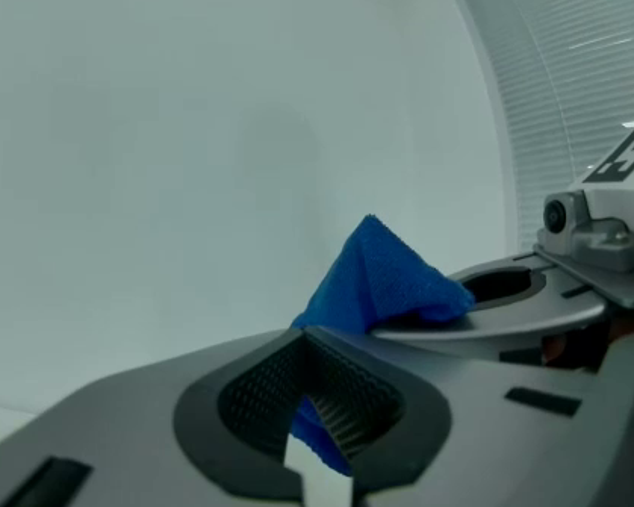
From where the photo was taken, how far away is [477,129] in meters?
0.512

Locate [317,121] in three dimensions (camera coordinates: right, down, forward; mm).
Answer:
(2, -292, 454)

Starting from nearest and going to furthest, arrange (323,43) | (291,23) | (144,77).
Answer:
(144,77) < (291,23) < (323,43)

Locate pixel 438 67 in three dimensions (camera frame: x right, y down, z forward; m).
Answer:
(0.411, -0.588, 0.547)

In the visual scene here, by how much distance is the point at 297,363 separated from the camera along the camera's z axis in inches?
4.03

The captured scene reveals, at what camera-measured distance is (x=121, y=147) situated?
266 millimetres

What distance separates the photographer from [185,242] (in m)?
0.345

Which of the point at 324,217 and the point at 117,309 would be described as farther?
the point at 324,217

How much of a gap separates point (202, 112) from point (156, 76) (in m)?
0.111

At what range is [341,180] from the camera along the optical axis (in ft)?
1.654

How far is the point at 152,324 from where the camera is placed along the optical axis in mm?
328

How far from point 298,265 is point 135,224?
1.006 ft

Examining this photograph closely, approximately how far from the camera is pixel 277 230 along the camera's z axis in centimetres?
43.4

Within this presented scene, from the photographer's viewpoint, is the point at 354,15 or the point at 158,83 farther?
the point at 354,15

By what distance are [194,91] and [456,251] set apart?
755mm

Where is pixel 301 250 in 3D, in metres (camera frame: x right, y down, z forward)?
(-0.031, -0.006, 0.467)

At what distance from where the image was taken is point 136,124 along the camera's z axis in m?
0.272

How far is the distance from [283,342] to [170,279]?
1.089ft

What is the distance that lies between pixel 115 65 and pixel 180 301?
432 mm

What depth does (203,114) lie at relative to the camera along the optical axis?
32.8 cm

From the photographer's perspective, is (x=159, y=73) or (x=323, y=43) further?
(x=323, y=43)

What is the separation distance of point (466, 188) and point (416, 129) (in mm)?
251

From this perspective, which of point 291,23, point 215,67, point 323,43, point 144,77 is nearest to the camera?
point 144,77
